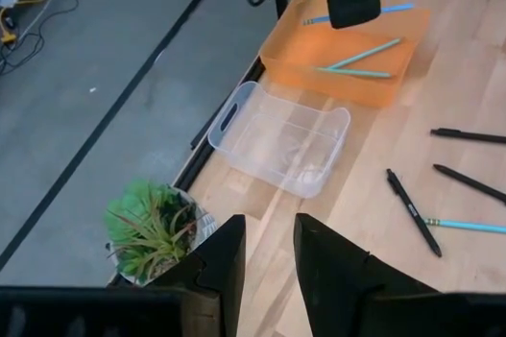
**Want the pale teal pencil located at (435, 222) farther from the image centre? Push it from which side, left or right?
1) left
2) right**
1) left

**To push the pale teal pencil located at (435, 222) aside, should the gripper travel along the left or right part of the frame?
1) left
2) right**
2) right

